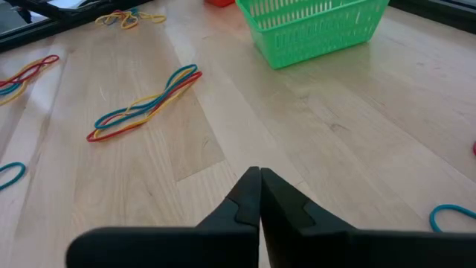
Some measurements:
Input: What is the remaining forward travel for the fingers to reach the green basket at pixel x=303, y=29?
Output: 176 millimeters in the pointing direction.
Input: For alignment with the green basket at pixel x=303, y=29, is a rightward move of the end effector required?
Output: yes
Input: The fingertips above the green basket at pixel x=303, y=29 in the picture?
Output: No.
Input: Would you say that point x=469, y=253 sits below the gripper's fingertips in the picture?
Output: Yes.
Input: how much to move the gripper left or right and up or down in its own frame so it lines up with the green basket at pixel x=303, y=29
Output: Shift 55 millimeters to the right and 71 millimeters up.
